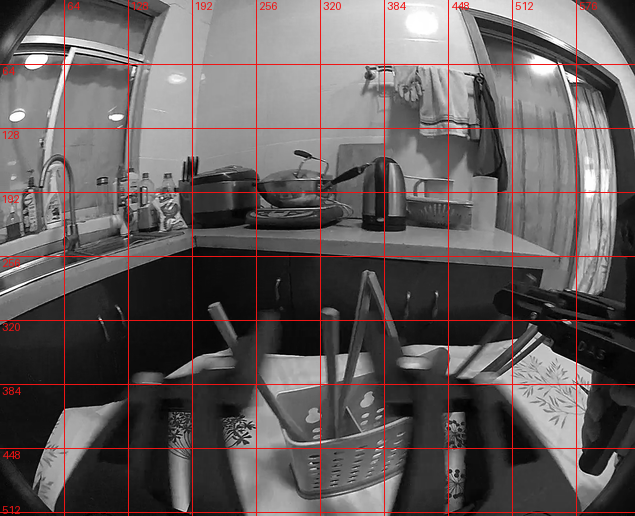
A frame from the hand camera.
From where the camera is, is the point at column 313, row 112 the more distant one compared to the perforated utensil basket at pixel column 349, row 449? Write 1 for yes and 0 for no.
1
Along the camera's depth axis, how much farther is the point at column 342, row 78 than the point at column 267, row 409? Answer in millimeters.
From the camera, the point at column 342, row 78 is more distant than the point at column 267, row 409 by 669 mm.
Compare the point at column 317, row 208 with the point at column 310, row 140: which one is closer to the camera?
In this photo, of the point at column 317, row 208 and the point at column 310, row 140, the one closer to the camera is the point at column 317, row 208.
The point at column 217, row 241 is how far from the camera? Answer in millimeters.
Along the camera's viewing axis, the point at column 217, row 241 is 725 mm out.
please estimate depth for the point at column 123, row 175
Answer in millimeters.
The image puts the point at column 123, row 175 at a depth of 812 mm.
